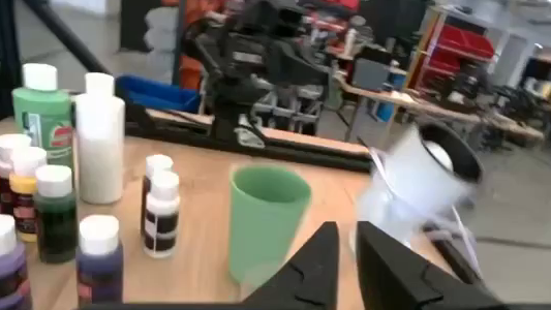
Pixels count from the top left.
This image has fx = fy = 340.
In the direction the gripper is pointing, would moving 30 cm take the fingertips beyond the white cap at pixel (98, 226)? yes
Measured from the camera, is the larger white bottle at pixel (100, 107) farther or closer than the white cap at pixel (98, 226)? farther
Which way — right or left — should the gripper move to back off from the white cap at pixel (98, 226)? right
